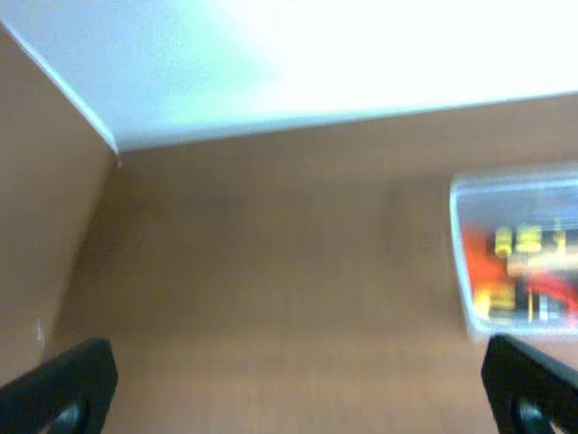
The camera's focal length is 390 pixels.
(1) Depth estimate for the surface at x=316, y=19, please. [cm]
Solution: about 59.3 cm
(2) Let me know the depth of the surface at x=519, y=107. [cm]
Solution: about 66.4 cm
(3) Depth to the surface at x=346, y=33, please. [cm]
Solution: about 60.8 cm
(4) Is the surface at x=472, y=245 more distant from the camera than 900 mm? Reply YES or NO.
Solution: NO
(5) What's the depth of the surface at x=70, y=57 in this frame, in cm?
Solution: about 67.9 cm
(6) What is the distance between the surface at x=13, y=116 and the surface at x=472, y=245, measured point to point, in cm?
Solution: about 72.8 cm
